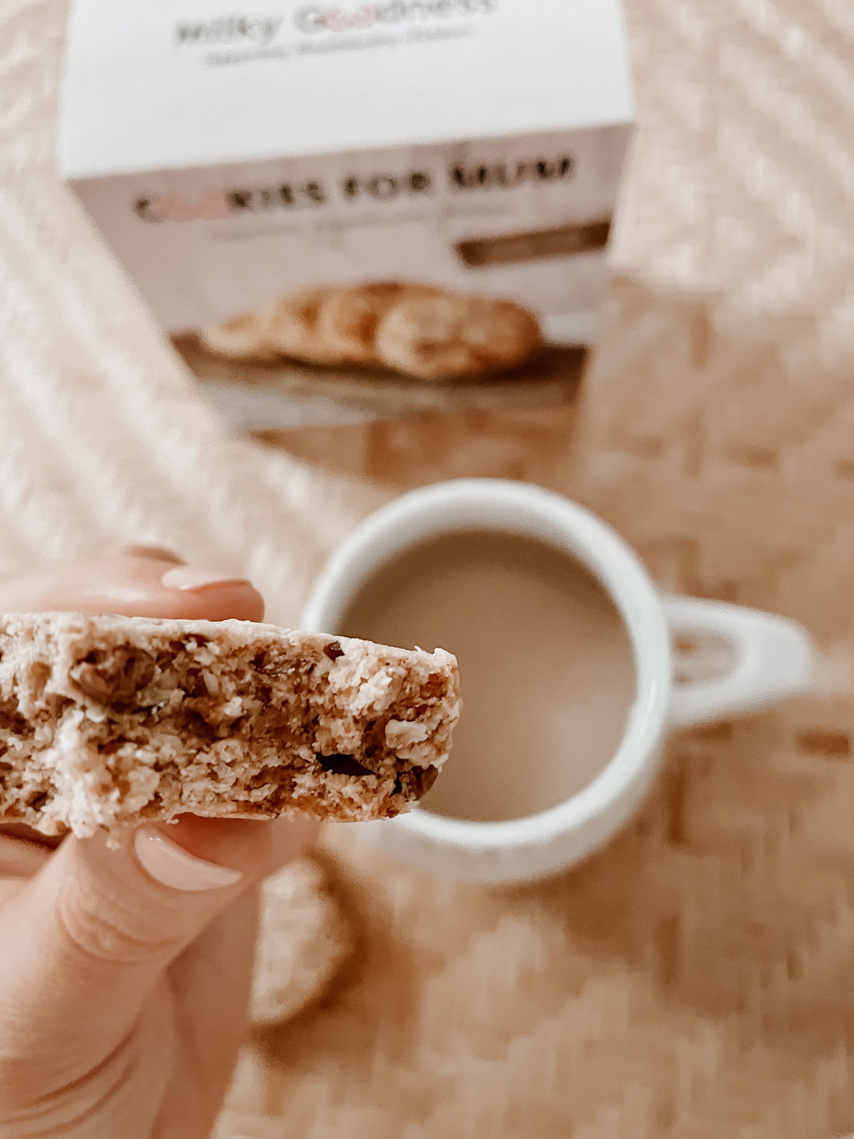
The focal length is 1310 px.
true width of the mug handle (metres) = 0.033
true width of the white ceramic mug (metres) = 0.085
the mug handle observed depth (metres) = 0.306
